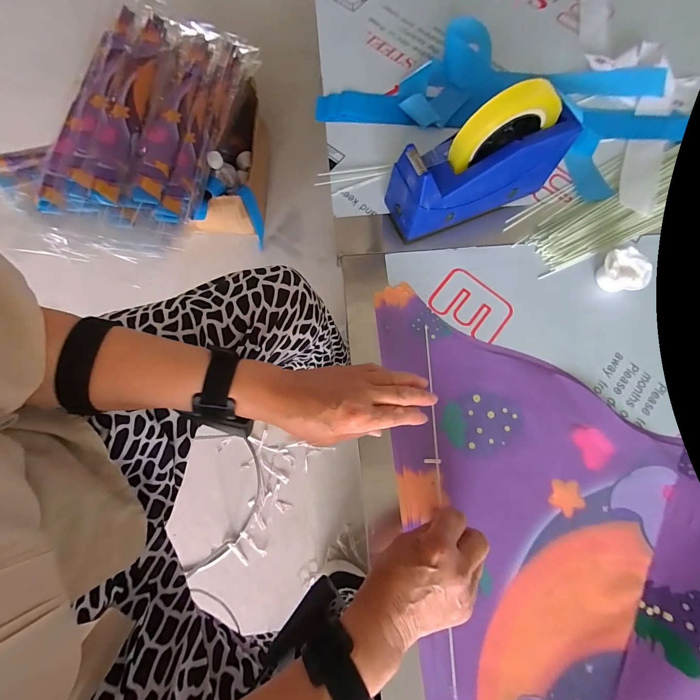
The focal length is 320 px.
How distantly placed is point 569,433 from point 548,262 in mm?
213

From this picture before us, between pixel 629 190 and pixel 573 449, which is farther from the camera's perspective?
pixel 629 190

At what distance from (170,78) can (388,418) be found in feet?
3.007

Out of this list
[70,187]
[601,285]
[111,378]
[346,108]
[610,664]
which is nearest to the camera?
[111,378]

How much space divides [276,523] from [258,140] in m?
1.004

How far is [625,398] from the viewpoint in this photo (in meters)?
0.379

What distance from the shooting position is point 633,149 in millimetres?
464

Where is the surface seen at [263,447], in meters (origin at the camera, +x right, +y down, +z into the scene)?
(-0.210, 0.238, 0.792)

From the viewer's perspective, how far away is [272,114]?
106.2cm

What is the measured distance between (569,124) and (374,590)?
499 mm

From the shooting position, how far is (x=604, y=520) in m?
0.343

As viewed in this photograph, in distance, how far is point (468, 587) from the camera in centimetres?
26.3

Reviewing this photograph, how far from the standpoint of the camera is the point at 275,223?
3.111ft

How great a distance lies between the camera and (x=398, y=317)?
0.397m

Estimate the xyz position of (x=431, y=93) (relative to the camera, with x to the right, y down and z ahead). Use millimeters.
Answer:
(122, -384, 487)

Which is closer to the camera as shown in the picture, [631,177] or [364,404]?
[364,404]

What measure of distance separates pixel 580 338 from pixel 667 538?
0.741 ft

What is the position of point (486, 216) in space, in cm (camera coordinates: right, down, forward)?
(18.3, -18.0, 43.6)

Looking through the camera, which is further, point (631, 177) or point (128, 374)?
point (631, 177)

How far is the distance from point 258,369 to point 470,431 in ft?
0.791

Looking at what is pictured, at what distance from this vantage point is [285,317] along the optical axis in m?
0.379

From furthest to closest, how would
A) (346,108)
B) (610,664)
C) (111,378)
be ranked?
(346,108), (610,664), (111,378)

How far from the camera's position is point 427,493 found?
0.348 m
